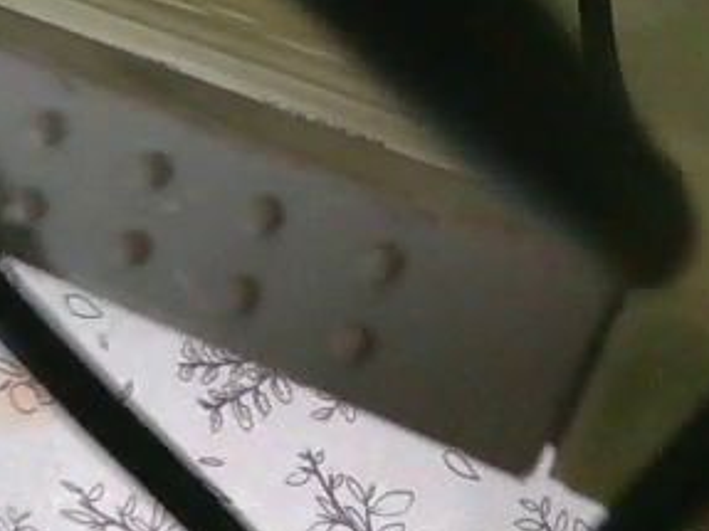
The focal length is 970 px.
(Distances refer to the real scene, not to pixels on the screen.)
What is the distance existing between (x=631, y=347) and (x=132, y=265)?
0.025 m

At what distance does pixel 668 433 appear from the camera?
0.045 m

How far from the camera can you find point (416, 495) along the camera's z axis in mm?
135

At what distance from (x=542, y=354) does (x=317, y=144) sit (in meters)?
0.016

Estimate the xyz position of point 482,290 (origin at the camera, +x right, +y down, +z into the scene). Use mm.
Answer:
(6, 1, 45)

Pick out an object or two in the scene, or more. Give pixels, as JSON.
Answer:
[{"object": "black cable", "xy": [122, 438]}]

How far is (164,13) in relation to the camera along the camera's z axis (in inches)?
5.22

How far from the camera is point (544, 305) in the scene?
4.5 centimetres

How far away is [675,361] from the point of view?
0.044 meters

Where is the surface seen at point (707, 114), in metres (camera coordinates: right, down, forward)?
(0.042, -0.018, 0.117)

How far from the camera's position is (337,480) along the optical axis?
138mm

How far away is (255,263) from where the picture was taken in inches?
1.89

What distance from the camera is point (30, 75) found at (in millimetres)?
49
